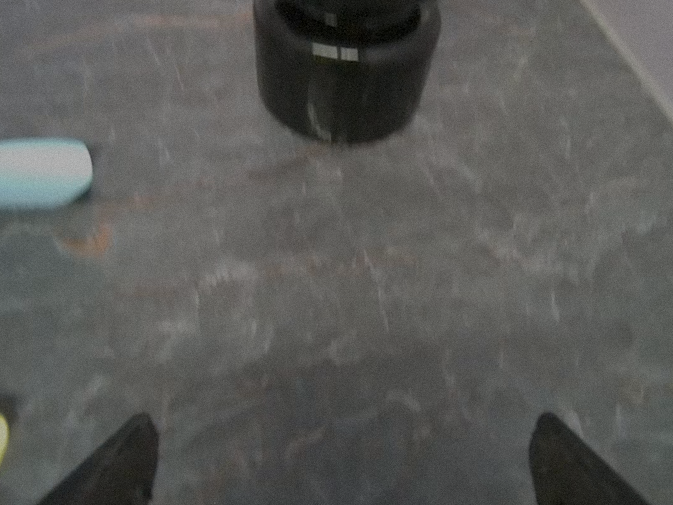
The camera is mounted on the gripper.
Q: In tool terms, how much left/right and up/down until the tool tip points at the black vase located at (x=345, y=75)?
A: right by 0.1 cm and up by 5.1 cm
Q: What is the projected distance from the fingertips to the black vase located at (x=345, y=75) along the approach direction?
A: ~12.3 cm
